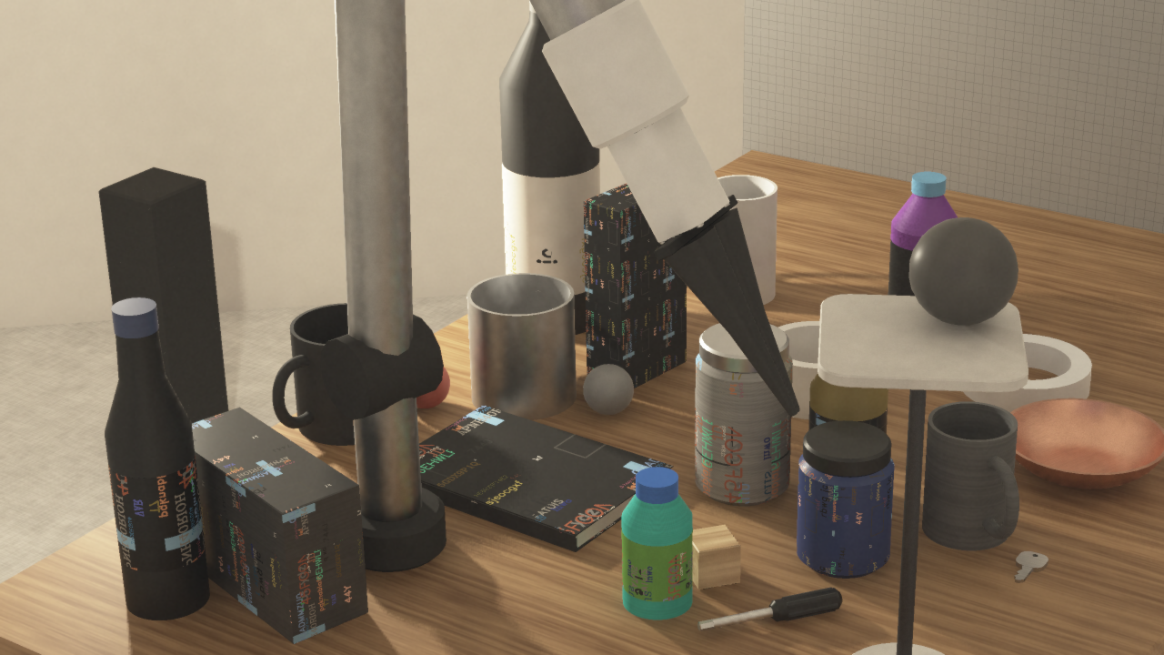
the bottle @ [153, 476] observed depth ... 145 centimeters
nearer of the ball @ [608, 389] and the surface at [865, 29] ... The ball @ [608, 389]
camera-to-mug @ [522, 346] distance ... 174 centimeters
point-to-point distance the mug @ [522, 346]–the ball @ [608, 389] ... 8 centimeters
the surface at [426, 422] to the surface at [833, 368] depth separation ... 51 centimeters
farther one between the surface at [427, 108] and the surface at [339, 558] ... The surface at [427, 108]
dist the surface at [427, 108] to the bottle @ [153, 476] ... 262 centimeters
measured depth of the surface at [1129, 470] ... 160 centimeters
